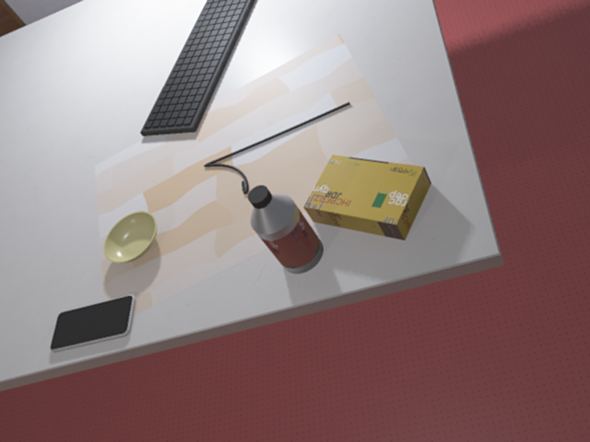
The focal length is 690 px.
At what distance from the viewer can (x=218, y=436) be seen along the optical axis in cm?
165.8

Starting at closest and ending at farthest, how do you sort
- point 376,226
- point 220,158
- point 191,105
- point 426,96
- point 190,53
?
point 376,226 < point 426,96 < point 220,158 < point 191,105 < point 190,53

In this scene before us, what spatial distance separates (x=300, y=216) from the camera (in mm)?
953

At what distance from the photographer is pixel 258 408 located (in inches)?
65.22

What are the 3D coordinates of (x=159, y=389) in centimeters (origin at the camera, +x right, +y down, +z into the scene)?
(-35.5, 44.2, 181.0)

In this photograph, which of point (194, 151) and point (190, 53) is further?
point (190, 53)

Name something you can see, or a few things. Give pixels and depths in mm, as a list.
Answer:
- keyboard (198, 68): 1396 mm
- phone (93, 323): 1107 mm
- box (369, 195): 984 mm

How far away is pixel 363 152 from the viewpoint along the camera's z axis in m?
1.09

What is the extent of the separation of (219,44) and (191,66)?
74mm

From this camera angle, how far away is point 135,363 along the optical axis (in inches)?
74.65

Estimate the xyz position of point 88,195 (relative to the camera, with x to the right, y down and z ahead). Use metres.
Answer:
(-0.396, -0.049, 1.327)

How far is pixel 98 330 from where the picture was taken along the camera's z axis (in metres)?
1.09

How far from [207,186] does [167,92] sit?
29.3 cm

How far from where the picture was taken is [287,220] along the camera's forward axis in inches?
36.50

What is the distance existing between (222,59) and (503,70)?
0.95 metres

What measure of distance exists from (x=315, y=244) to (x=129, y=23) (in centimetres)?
94.2

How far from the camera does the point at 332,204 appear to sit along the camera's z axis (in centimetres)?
100.2

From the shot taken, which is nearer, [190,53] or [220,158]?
[220,158]
